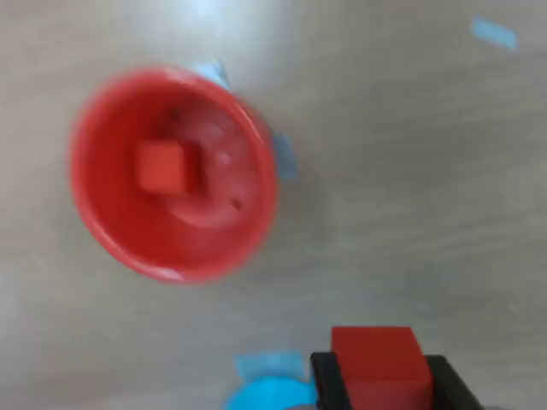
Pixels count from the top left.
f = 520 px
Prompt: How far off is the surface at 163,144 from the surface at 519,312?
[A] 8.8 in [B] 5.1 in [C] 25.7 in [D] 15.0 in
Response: [A]

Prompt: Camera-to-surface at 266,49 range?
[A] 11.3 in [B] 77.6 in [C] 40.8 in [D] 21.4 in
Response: [A]

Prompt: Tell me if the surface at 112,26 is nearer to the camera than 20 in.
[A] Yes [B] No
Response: [A]

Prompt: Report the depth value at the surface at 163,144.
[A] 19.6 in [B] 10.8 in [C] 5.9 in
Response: [B]

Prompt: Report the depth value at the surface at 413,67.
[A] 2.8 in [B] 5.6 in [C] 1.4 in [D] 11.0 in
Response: [D]

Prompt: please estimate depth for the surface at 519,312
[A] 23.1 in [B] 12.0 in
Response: [B]

